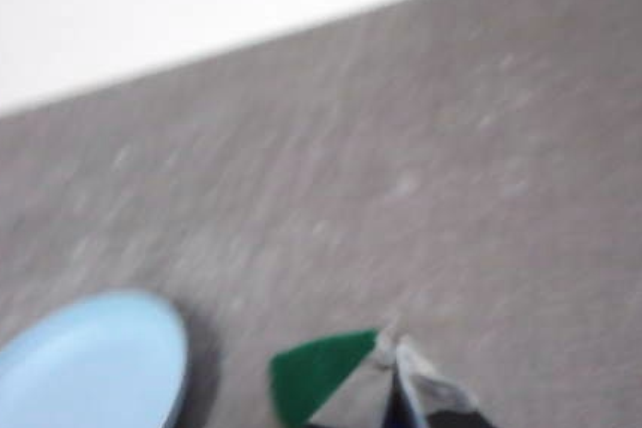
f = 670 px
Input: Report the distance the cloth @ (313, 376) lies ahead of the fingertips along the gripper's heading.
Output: 0.202 meters
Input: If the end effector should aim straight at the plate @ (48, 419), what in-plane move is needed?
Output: left by 0.240 meters; down by 0.220 meters
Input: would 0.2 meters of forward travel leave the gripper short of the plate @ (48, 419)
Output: yes
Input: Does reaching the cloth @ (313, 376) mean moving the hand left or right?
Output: left
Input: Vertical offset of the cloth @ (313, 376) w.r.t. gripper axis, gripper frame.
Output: down by 0.137 meters
